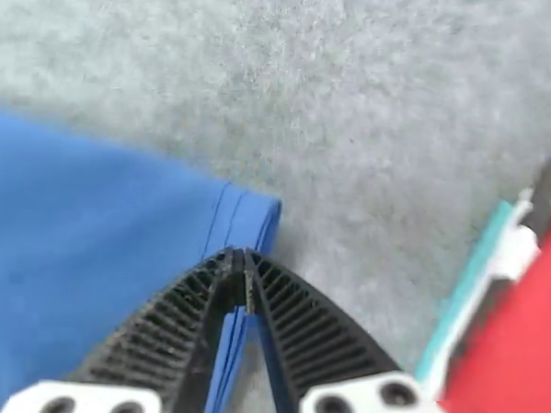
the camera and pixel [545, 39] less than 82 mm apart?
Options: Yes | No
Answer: No
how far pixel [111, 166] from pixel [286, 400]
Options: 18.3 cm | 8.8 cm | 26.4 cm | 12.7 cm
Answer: 12.7 cm
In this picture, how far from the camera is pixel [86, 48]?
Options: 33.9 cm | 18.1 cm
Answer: 18.1 cm
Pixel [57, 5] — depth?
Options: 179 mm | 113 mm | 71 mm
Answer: 179 mm
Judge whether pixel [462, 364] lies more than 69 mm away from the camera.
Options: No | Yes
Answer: Yes
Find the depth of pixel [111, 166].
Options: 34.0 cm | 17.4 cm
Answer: 17.4 cm
